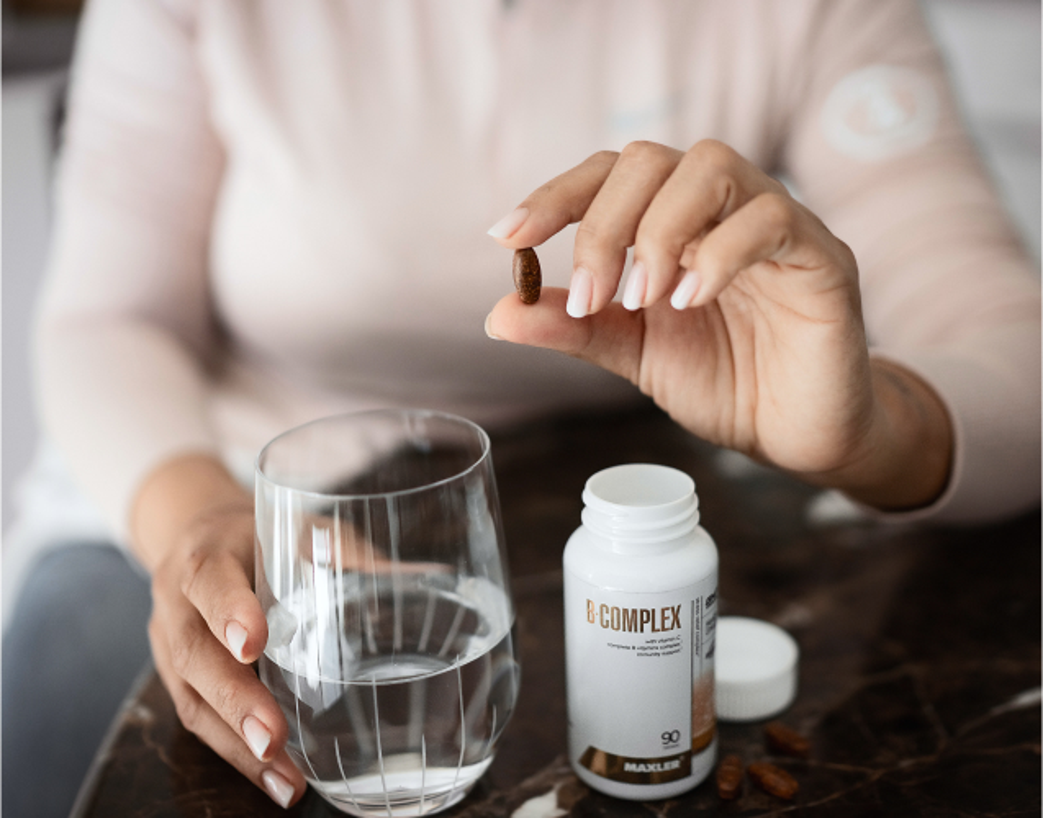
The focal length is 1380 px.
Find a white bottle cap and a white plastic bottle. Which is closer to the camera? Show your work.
White bottle cap: pixel (754, 669), depth ≈ 48.6 cm
White plastic bottle: pixel (641, 635), depth ≈ 42.9 cm
Compare the depths: 42.9 < 48.6
Answer: white plastic bottle
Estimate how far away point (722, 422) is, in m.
0.503
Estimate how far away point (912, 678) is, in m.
0.505
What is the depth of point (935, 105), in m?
0.646
